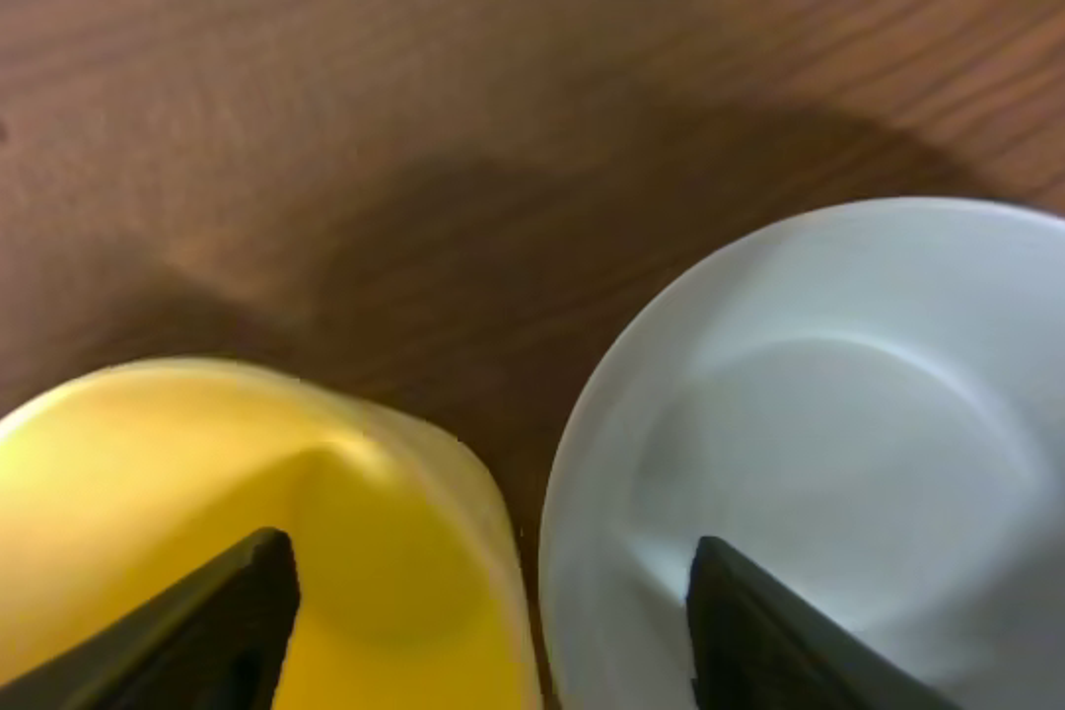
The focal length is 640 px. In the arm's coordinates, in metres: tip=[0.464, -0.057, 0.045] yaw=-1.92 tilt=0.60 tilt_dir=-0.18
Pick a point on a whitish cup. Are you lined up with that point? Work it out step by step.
Whitish cup: pixel (845, 413)
Where the gripper would land if it went straight down: (510, 542)
Error right in the picture ~ 0.074 m
Error up in the picture ~ 0.029 m
Picture right, in the arm's axes = (cos(yaw), sin(yaw)) = (cos(-1.92), sin(-1.92)) = (-0.342, -0.940)
Picture up, in the arm's axes = (-sin(yaw), cos(yaw)) = (0.940, -0.342)
Move = error right * picture right + error up * picture up = 0.074 * (-0.342, -0.940) + 0.029 * (0.940, -0.342) = (0.002, -0.079) m
Target = tip + move = (0.464, -0.057) + (0.002, -0.079) = (0.466, -0.136) m
Distance to move = sqrt(0.002**2 + (-0.079)**2) = 0.079 m
Lined up (within 0.02 m)? 0.079 >= 0.02, so no
